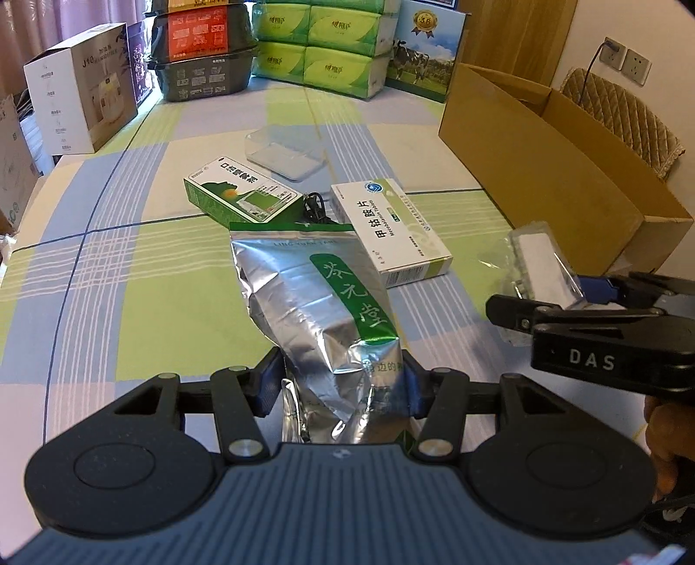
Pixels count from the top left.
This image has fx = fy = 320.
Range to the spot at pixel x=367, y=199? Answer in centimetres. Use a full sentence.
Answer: In camera coordinates, the spot at pixel x=367, y=199 has a depth of 30.1 cm.
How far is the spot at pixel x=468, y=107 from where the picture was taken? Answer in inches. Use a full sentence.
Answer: The distance from the camera to the spot at pixel x=468, y=107 is 14.5 in.
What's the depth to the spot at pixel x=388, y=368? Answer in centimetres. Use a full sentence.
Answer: The distance from the camera to the spot at pixel x=388, y=368 is 12.4 cm.
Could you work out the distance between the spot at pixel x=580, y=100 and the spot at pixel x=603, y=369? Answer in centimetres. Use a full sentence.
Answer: Measured in 3D, the distance from the spot at pixel x=580, y=100 to the spot at pixel x=603, y=369 is 94.6 cm.
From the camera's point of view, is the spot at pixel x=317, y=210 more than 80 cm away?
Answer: No.
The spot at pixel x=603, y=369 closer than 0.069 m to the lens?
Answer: No.
